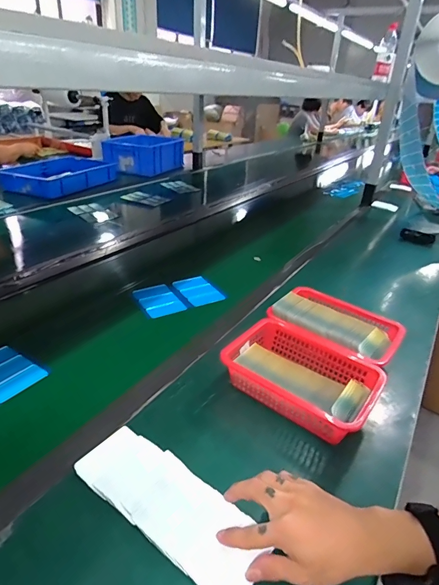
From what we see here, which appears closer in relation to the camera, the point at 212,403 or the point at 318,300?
the point at 212,403

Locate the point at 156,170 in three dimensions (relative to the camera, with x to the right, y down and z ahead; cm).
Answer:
(-33.6, -65.4, 198.1)

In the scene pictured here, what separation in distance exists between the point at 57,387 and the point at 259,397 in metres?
0.49

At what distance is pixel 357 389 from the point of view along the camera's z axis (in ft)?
1.83

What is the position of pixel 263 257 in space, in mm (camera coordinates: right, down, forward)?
(312, -248, 2646)

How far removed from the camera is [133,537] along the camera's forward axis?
1.296ft

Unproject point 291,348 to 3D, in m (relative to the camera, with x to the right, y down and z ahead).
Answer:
(0.129, 0.099, 0.663)

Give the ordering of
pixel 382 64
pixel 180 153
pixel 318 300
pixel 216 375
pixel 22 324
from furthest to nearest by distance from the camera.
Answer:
1. pixel 180 153
2. pixel 382 64
3. pixel 22 324
4. pixel 318 300
5. pixel 216 375

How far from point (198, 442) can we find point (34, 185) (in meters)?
1.35

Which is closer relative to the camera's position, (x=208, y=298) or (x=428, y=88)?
(x=208, y=298)

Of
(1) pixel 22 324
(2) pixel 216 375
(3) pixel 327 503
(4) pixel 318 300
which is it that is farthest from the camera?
(1) pixel 22 324

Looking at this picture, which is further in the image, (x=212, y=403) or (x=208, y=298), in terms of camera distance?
(x=208, y=298)

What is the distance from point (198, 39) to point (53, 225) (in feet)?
4.14

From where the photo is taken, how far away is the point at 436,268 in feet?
3.75

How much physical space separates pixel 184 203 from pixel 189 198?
0.131 feet

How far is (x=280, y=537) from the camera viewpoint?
0.35m

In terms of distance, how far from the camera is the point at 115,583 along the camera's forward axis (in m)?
0.36

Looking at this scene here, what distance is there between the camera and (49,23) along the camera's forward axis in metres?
0.31

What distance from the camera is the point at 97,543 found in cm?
38.8

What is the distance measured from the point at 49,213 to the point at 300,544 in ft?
4.88

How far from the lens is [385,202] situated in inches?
76.18

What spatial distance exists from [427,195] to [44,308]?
1.59 meters

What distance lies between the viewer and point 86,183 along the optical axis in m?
1.63
